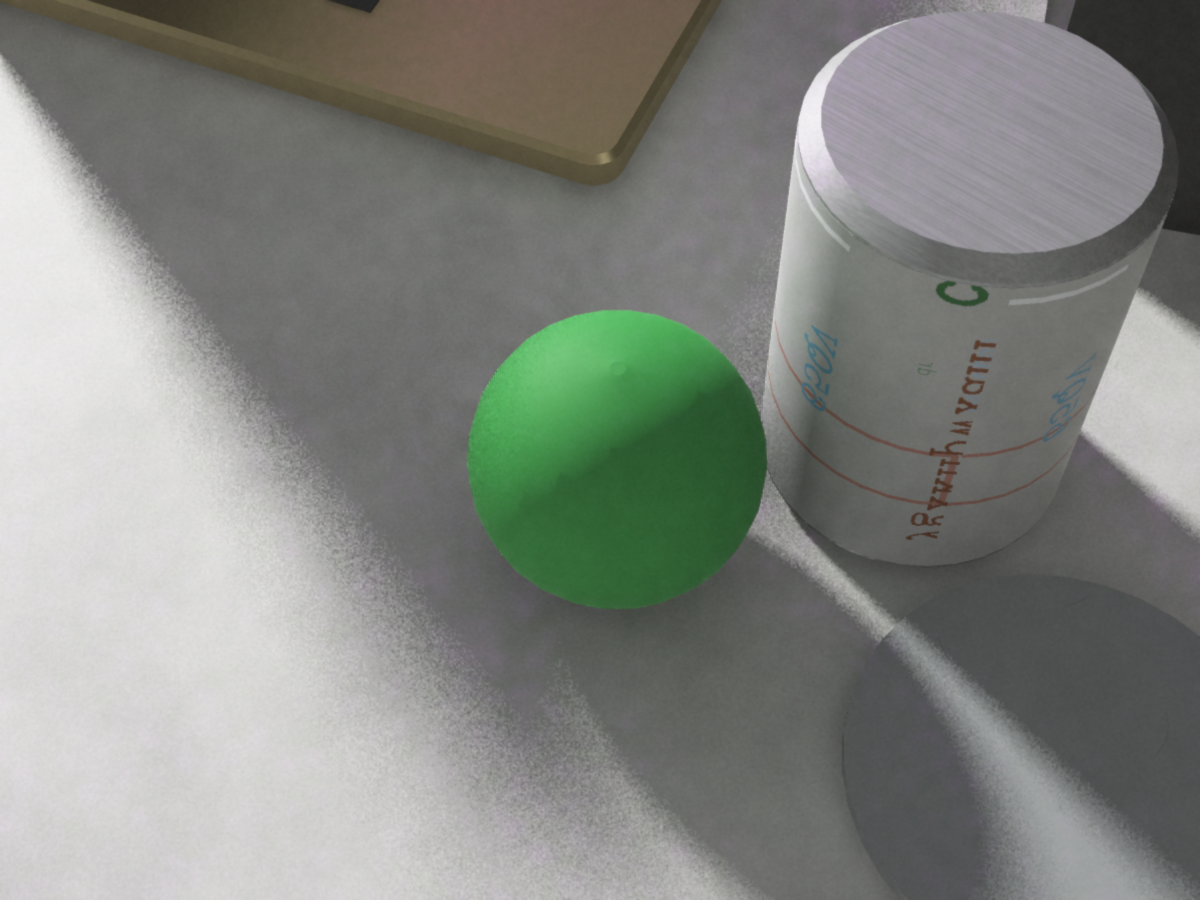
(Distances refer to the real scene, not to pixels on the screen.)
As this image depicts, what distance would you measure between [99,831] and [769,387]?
0.586 ft

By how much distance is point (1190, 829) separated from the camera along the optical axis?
13.97 inches

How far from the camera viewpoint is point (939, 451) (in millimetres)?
353

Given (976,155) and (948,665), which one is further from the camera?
(948,665)

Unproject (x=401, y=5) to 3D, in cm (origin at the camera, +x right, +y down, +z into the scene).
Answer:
(-5.8, -13.1, 49.2)

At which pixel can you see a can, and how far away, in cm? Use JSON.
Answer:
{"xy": [955, 279], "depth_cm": 30.9}

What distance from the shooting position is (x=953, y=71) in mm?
334

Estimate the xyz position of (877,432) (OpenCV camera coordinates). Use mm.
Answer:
(59, -4, 354)

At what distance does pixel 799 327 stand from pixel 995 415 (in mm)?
45

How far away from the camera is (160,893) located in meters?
0.352

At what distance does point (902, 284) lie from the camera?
12.43 inches

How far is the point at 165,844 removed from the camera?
358 millimetres

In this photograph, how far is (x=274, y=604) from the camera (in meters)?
0.392

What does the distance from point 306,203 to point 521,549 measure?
154 mm

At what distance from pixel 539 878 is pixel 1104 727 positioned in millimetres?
128

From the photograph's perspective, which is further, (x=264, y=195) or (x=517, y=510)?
(x=264, y=195)

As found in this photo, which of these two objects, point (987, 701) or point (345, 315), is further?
point (345, 315)

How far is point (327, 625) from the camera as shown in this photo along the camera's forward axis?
1.274 feet
